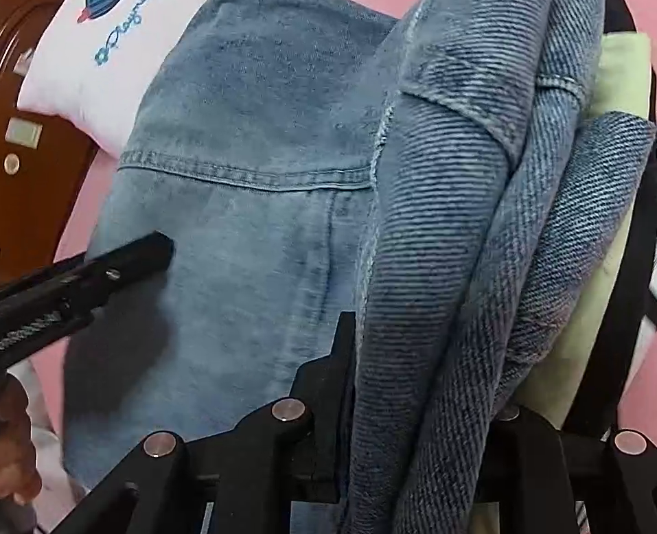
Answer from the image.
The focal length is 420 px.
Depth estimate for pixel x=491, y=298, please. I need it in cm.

7.1 cm

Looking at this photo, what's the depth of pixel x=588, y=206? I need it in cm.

7.0 cm

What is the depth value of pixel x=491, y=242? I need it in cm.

7.2 cm

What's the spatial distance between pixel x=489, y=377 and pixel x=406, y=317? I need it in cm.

1.9 cm

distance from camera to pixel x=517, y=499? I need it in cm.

5.8 cm

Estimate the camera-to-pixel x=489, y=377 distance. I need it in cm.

7.1 cm

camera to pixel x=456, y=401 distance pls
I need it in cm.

7.2 cm

